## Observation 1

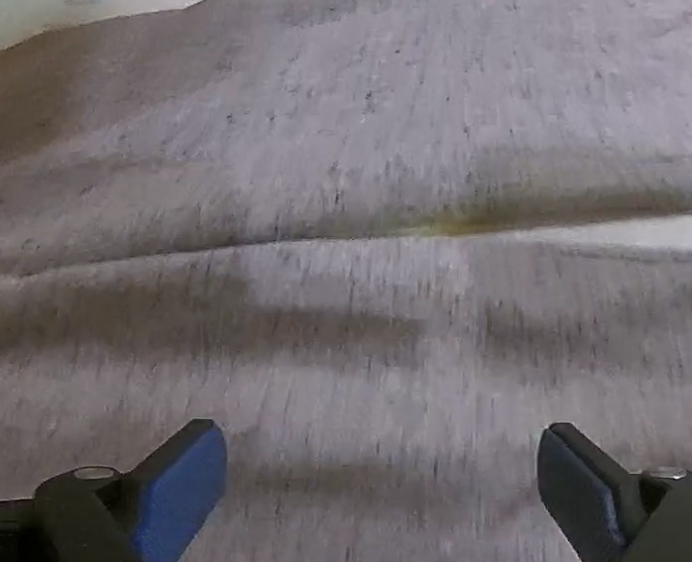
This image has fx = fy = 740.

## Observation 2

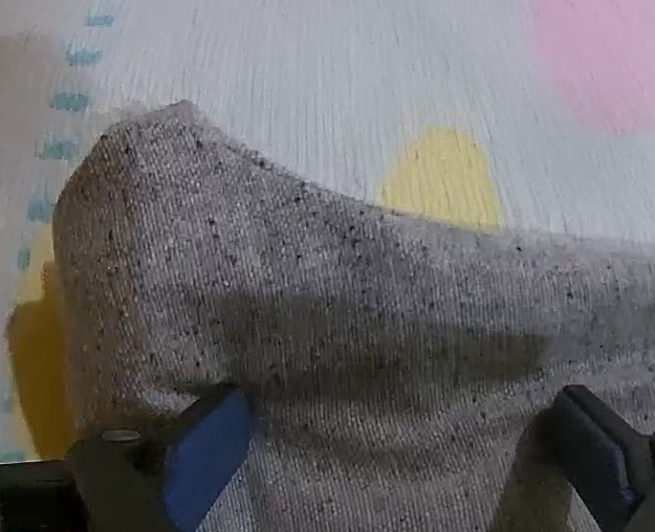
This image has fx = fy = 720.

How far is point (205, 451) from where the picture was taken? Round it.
11 centimeters.
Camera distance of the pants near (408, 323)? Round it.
13 centimeters.
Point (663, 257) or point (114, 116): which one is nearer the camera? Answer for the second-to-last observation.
Point (663, 257).
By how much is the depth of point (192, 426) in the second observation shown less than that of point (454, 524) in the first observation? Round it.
13 centimeters.
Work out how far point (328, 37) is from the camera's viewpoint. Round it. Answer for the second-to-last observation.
38 centimeters.
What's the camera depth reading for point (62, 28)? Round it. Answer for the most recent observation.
20 centimeters.
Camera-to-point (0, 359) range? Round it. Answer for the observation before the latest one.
28 centimeters.
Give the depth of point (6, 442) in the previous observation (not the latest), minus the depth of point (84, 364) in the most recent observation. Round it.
13 centimeters.
